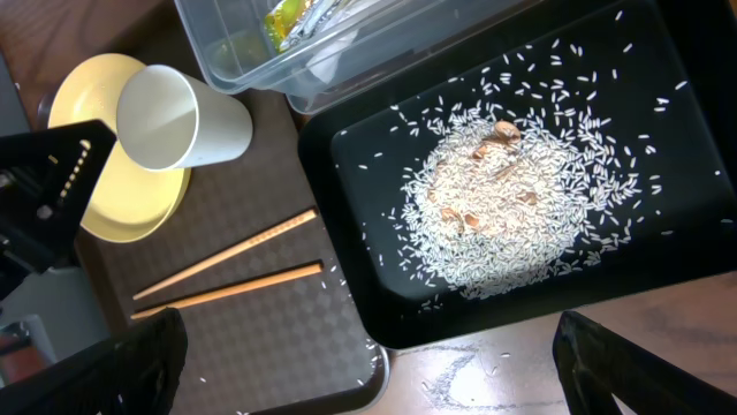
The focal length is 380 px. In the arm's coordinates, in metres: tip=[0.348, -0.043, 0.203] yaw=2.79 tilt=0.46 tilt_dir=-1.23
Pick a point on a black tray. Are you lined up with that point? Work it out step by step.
Black tray: pixel (682, 35)
Spot straight below the gripper: (446, 229)
Offset right in the picture: about 0.144 m
Offset up in the picture: about 0.131 m
Picture right, in the arm's axes = (cos(yaw), sin(yaw)) = (cos(2.79), sin(2.79)) = (-0.939, 0.344)
Picture up, in the arm's axes = (-sin(yaw), cos(yaw)) = (-0.344, -0.939)
Move = offset right * picture right + offset up * picture up = 0.144 * (-0.939, 0.344) + 0.131 * (-0.344, -0.939) = (-0.180, -0.073) m
New position = tip + move = (0.348, -0.043) + (-0.180, -0.073) = (0.168, -0.116) m
Distance to move = sqrt((-0.180)^2 + (-0.073)^2) = 0.194 m
Lined up (within 0.02 m)? 0.194 >= 0.02, so no
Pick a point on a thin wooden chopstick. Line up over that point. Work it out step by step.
Thin wooden chopstick: pixel (303, 218)
Spot straight below the gripper: (446, 229)
Offset right in the picture: about -0.124 m
Offset up in the picture: about 0.004 m
Picture right, in the arm's axes = (cos(yaw), sin(yaw)) = (cos(2.79), sin(2.79)) = (-0.939, 0.344)
Picture up, in the arm's axes = (-sin(yaw), cos(yaw)) = (-0.344, -0.939)
Move = offset right * picture right + offset up * picture up = -0.124 * (-0.939, 0.344) + 0.004 * (-0.344, -0.939) = (0.115, -0.046) m
New position = tip + move = (0.348, -0.043) + (0.115, -0.046) = (0.463, -0.089) m
Distance to move = sqrt(0.115^2 + (-0.046)^2) = 0.124 m
Already lined up (within 0.02 m)? 0.124 >= 0.02, so no
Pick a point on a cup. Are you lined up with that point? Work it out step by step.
Cup: pixel (185, 125)
Spot straight below the gripper: (446, 229)
Offset right in the picture: about -0.200 m
Offset up in the picture: about 0.081 m
Picture right, in the arm's axes = (cos(yaw), sin(yaw)) = (cos(2.79), sin(2.79)) = (-0.939, 0.344)
Picture up, in the arm's axes = (-sin(yaw), cos(yaw)) = (-0.344, -0.939)
Move = offset right * picture right + offset up * picture up = -0.200 * (-0.939, 0.344) + 0.081 * (-0.344, -0.939) = (0.160, -0.145) m
New position = tip + move = (0.348, -0.043) + (0.160, -0.145) = (0.508, -0.188) m
Distance to move = sqrt(0.160^2 + (-0.145)^2) = 0.216 m
Lined up (within 0.02 m)? 0.216 >= 0.02, so no
